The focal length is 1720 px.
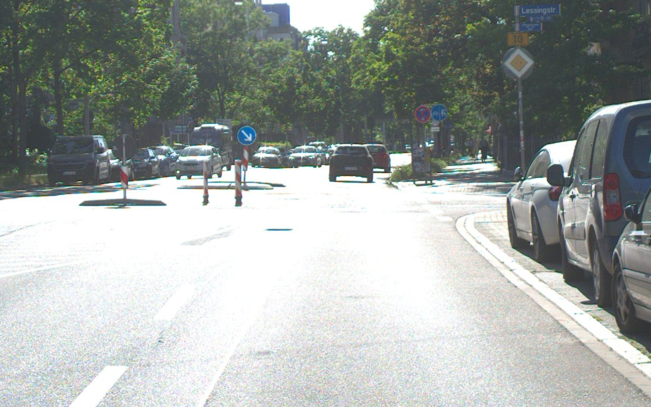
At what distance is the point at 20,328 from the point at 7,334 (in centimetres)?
27

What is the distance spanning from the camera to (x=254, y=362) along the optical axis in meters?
11.9

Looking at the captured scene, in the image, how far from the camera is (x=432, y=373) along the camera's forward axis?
11.4 metres

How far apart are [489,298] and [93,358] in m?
5.50

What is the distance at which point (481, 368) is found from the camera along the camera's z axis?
459 inches

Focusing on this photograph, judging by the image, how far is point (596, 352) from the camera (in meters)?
12.6

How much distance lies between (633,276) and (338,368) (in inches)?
118

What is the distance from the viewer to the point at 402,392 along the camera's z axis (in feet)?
34.5

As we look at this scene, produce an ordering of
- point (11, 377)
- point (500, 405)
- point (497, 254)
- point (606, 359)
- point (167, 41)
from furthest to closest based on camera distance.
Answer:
1. point (167, 41)
2. point (497, 254)
3. point (606, 359)
4. point (11, 377)
5. point (500, 405)

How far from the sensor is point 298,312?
15.2 meters

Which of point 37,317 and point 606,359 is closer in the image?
point 606,359

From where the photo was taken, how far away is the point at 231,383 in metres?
11.5

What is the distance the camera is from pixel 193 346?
41.9 ft

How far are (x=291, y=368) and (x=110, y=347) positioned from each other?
173cm

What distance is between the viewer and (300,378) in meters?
11.2

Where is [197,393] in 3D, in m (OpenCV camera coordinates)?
(-0.77, 1.14, 10.40)

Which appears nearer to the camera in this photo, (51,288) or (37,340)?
(37,340)

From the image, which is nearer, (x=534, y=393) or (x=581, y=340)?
(x=534, y=393)

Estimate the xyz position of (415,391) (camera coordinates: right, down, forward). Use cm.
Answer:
(55, 115, 1062)

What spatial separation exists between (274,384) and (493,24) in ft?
179

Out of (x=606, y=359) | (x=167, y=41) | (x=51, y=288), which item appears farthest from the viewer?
(x=167, y=41)

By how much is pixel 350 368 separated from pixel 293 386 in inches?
36.0

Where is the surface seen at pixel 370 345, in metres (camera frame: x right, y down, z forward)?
(0.34, 1.05, 12.87)
